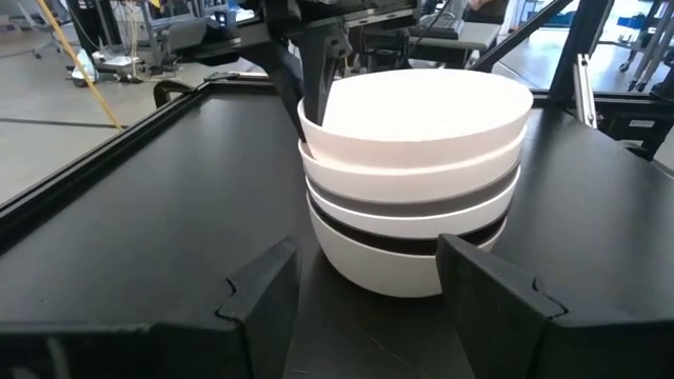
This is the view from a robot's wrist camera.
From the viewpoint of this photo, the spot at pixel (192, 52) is 0.25 metres away.
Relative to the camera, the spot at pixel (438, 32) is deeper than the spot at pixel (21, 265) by 0.74 metres.
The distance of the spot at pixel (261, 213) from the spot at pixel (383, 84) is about 0.18 metres.
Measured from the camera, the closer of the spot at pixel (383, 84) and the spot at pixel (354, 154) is the spot at pixel (354, 154).
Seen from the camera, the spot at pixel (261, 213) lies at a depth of 0.36 metres.
